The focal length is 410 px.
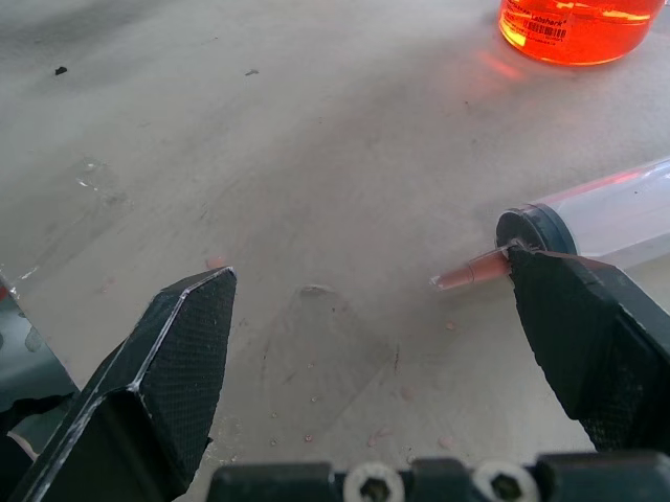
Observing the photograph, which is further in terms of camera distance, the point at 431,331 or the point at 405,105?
the point at 405,105

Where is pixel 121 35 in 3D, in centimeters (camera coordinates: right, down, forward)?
(-13.8, -14.7, 28.2)

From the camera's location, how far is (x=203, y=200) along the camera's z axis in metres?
0.19

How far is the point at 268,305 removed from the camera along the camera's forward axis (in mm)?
159

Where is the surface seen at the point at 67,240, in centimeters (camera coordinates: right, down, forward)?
(-11.7, -0.5, 19.0)

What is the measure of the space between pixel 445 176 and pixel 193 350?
0.14 metres

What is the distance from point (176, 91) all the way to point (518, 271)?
8.61 inches

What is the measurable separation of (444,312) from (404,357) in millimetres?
22

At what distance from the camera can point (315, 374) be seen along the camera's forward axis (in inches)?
5.59

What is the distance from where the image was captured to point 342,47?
0.823 ft

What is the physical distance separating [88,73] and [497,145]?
24.5 centimetres

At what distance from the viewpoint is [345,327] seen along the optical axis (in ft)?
0.49

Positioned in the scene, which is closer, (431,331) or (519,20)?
(431,331)

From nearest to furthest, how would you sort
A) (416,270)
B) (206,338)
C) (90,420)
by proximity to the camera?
1. (90,420)
2. (206,338)
3. (416,270)

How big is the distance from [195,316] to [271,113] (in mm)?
168

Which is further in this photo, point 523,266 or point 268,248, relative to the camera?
point 268,248

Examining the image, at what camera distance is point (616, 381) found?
0.06 meters

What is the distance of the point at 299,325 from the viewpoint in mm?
153

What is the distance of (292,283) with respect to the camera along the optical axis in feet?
0.54

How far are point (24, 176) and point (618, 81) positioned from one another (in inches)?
12.02

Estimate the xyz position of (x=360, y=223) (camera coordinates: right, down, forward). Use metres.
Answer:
(0.014, -0.012, 0.176)

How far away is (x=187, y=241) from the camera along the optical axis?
7.15 inches

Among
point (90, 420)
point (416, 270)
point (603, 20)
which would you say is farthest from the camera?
point (603, 20)
